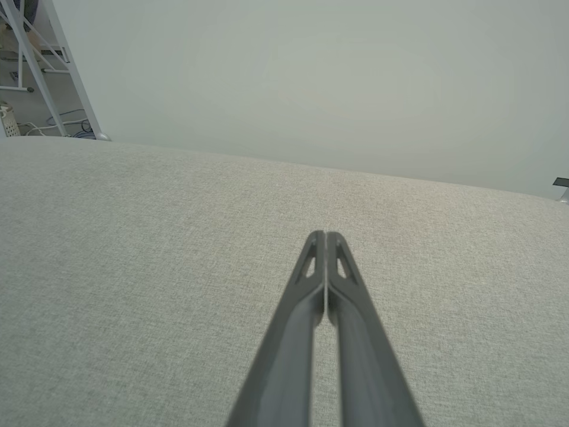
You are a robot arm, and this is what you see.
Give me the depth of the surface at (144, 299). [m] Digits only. 0.256
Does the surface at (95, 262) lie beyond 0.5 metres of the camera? no
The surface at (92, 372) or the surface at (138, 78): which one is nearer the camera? surface at (92, 372)
